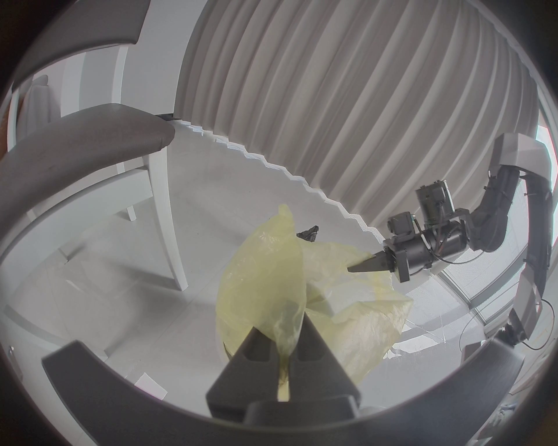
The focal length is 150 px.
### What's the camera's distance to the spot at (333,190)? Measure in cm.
116.2 centimetres

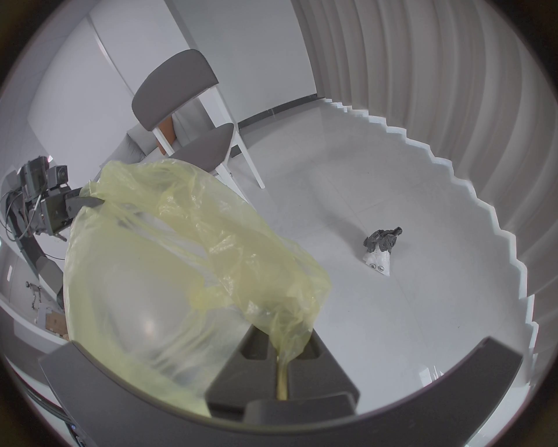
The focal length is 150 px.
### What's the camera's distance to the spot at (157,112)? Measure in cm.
45.0 centimetres

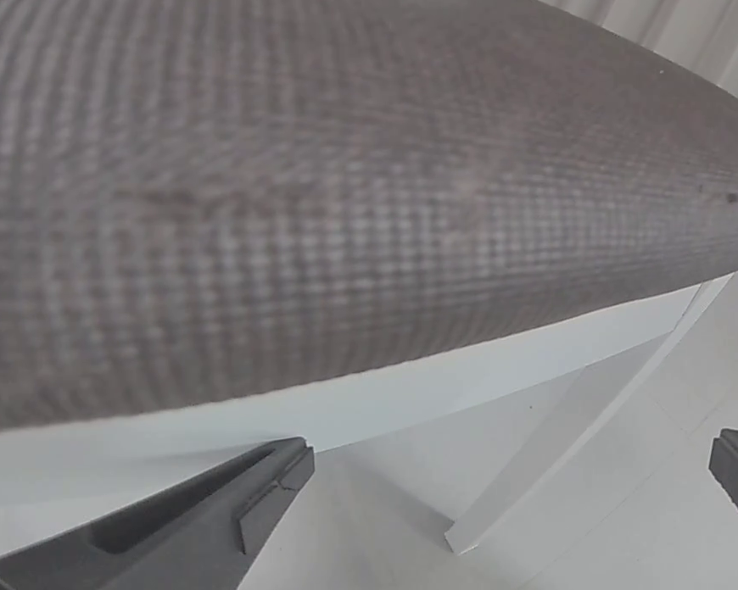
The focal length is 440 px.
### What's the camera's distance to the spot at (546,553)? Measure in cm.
42.3 centimetres

